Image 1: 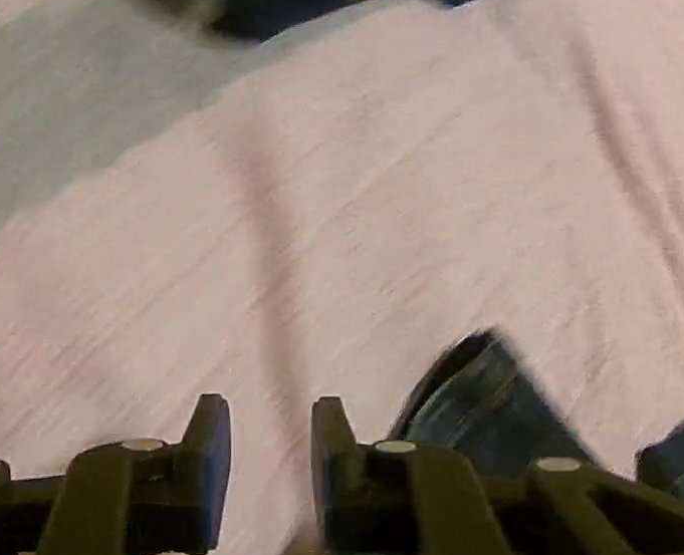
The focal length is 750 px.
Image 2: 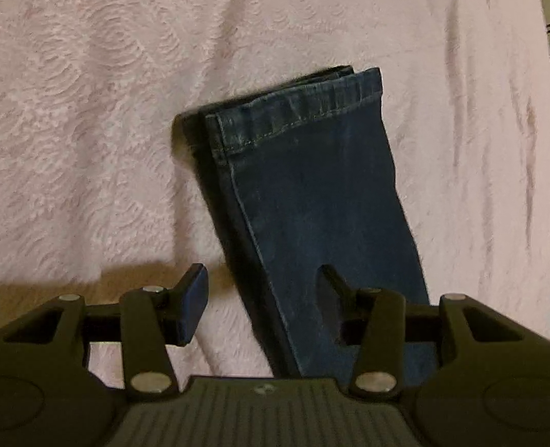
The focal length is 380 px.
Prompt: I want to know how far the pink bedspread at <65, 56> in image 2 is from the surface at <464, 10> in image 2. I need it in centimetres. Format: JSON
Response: {"estimate_cm": 52.3}

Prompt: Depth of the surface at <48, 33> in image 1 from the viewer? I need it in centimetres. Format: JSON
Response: {"estimate_cm": 25.4}

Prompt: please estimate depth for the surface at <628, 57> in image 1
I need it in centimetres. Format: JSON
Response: {"estimate_cm": 55.9}

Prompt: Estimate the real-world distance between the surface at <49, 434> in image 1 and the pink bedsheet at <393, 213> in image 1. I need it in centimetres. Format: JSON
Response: {"estimate_cm": 17.8}

